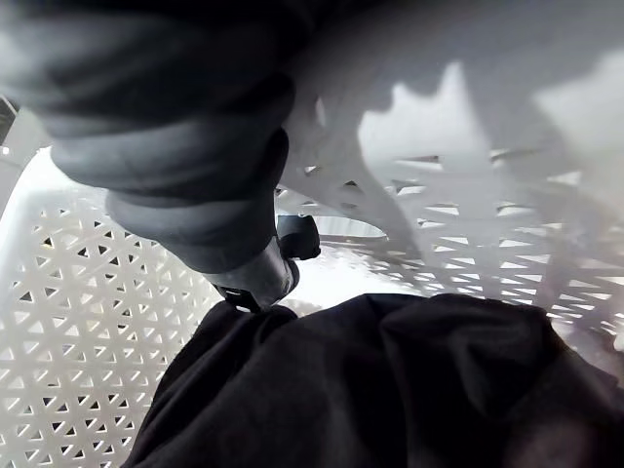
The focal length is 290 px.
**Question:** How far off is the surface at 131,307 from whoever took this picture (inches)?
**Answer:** The depth is 7.2 inches.

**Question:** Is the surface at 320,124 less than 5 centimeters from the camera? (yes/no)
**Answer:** No

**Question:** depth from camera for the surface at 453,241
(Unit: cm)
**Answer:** It's roughly 9.7 centimeters from the lens.

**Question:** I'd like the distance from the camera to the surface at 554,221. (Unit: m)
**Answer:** It's 0.073 meters away.

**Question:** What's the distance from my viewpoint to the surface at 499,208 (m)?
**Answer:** The depth is 0.075 meters.

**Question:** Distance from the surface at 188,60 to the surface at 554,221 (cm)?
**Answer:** About 8.7 centimeters.

